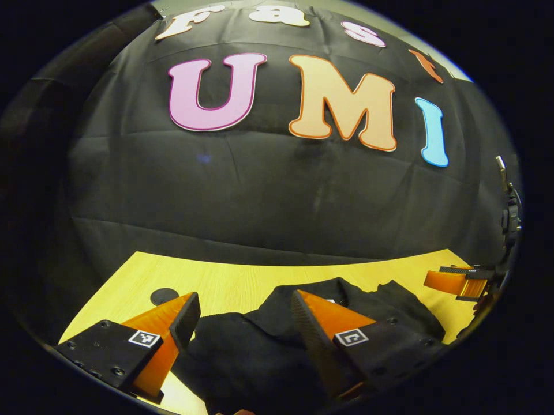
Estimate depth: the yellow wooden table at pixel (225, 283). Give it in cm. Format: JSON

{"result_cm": 30.1}

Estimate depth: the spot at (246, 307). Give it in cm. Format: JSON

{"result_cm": 25.2}

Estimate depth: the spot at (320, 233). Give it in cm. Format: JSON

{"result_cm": 50.7}

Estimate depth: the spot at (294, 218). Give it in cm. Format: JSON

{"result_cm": 49.1}

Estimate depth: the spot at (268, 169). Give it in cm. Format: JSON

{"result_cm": 45.2}

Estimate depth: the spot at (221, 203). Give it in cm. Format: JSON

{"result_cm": 46.7}

